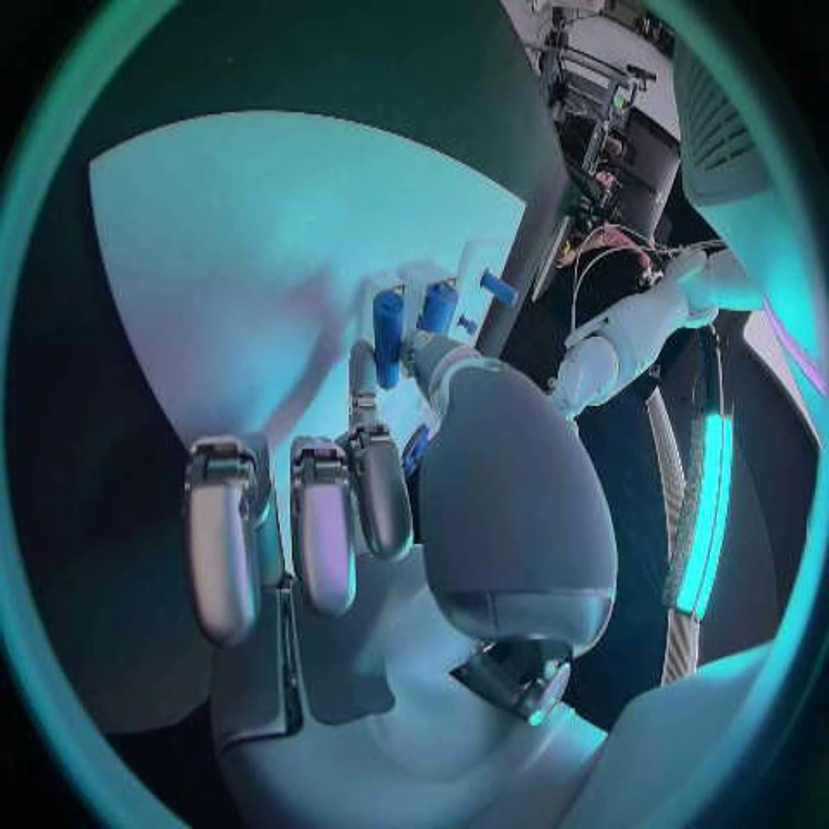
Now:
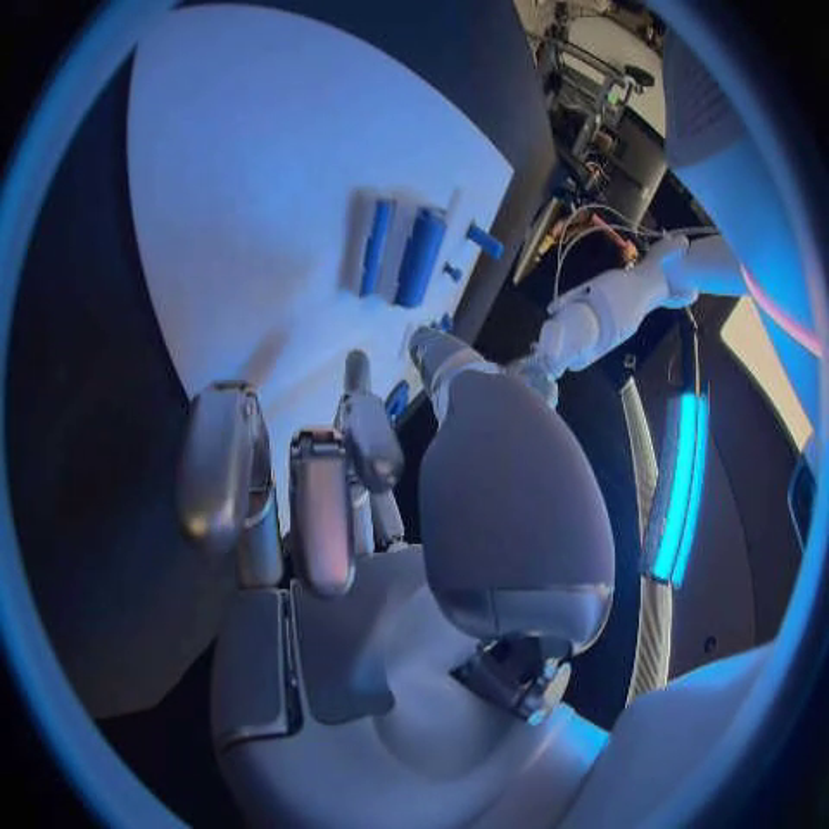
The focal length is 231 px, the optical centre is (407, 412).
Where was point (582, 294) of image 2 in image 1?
[601, 325]
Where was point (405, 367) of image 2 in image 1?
[422, 413]
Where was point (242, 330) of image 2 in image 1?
[262, 429]
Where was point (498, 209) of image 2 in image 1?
[510, 249]
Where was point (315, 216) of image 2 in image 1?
[322, 316]
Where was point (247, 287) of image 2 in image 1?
[263, 394]
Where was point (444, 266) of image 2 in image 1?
[458, 321]
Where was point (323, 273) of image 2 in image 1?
[336, 363]
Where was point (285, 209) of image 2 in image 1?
[292, 318]
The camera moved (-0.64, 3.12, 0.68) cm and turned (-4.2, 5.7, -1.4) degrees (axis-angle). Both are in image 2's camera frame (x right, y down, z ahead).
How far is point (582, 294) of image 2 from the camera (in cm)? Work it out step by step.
In image 1: (601, 325)
Lens distortion: too large to triangulate
Depth: about 32.7 cm
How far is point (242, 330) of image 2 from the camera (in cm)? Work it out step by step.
In image 1: (262, 429)
Lens distortion: too large to triangulate
Depth: about 9.9 cm
